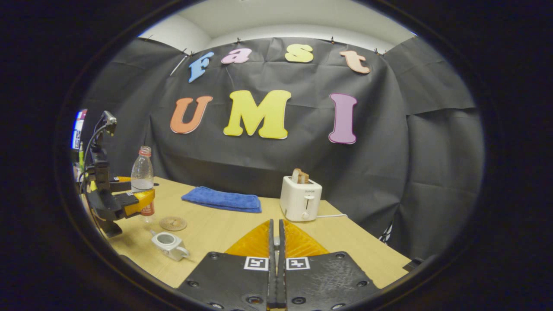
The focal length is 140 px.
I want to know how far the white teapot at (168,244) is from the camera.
17.0 cm or so.

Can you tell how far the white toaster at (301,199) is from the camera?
47.9 cm.

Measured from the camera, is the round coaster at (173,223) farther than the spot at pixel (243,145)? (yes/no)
no

